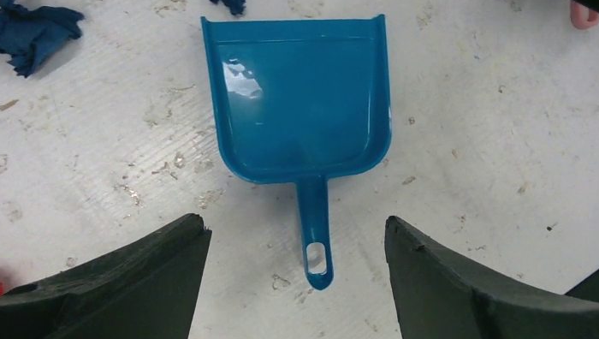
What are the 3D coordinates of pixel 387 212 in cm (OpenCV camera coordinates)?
(6.6, 3.3, 27.8)

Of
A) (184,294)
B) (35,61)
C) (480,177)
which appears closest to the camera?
(184,294)

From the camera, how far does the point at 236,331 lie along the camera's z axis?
266mm

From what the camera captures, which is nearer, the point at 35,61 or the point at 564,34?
the point at 35,61

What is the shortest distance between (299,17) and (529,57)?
18.3cm

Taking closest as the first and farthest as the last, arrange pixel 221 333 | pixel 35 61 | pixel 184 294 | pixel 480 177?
pixel 184 294 → pixel 35 61 → pixel 221 333 → pixel 480 177

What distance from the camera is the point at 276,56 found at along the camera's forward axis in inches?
10.27

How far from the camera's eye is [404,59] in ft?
0.901

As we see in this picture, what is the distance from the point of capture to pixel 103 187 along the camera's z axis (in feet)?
0.823

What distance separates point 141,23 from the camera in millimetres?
251

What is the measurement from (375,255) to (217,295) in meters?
0.119

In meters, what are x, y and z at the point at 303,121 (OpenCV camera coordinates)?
(0.003, -0.034, 0.265)

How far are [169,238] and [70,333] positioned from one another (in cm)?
4.7

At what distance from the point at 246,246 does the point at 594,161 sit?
0.291 meters

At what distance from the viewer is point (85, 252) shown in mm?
251

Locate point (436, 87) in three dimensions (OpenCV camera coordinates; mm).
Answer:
(104, -62, 279)

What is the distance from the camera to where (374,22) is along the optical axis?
268mm

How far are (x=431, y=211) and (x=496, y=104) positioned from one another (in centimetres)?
9.8

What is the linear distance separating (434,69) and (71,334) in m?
0.276

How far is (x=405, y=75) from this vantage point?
275 mm

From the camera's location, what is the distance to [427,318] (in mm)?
93

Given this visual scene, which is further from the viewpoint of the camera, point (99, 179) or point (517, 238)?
point (517, 238)

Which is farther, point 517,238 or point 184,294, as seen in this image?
point 517,238
